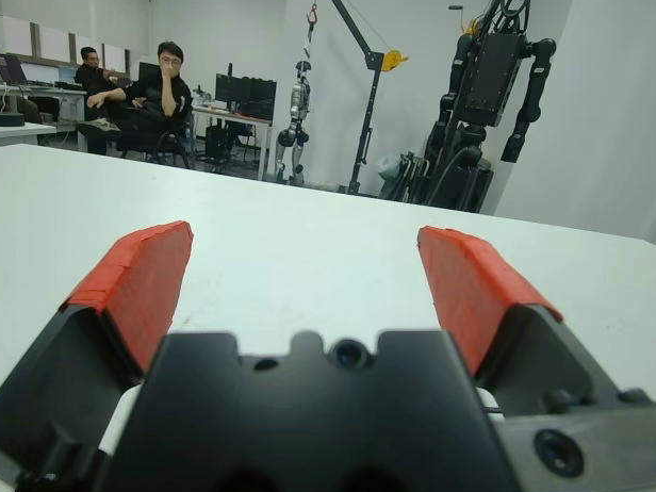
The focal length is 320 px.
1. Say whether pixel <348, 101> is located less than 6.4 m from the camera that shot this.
Yes
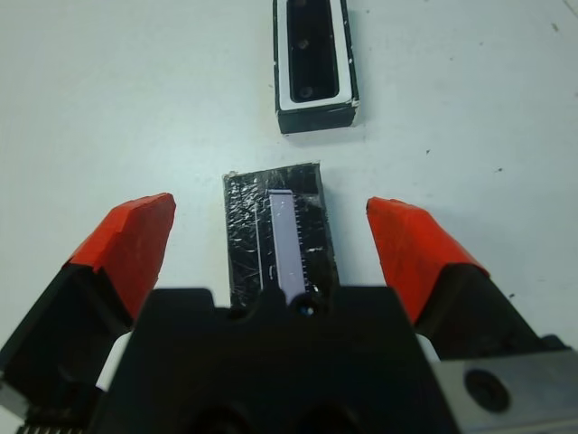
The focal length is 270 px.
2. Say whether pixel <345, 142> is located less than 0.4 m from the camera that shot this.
Yes
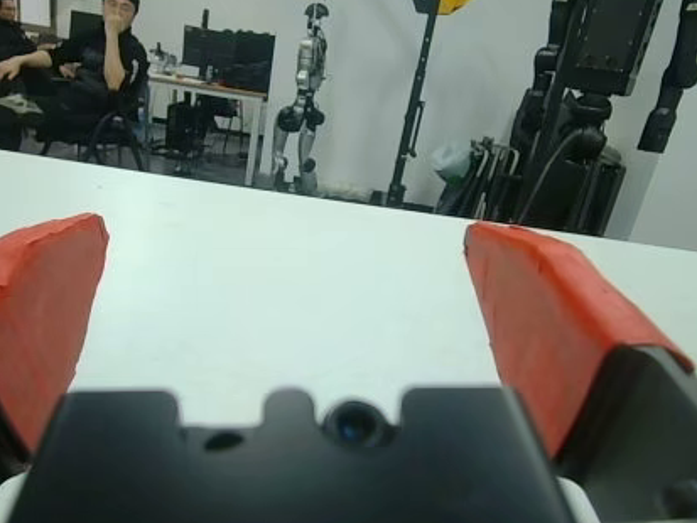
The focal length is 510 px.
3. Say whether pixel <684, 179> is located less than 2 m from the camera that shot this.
No
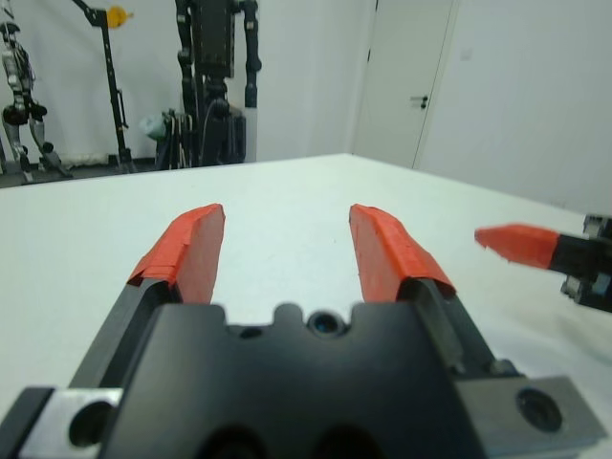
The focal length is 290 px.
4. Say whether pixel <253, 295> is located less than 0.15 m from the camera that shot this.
No
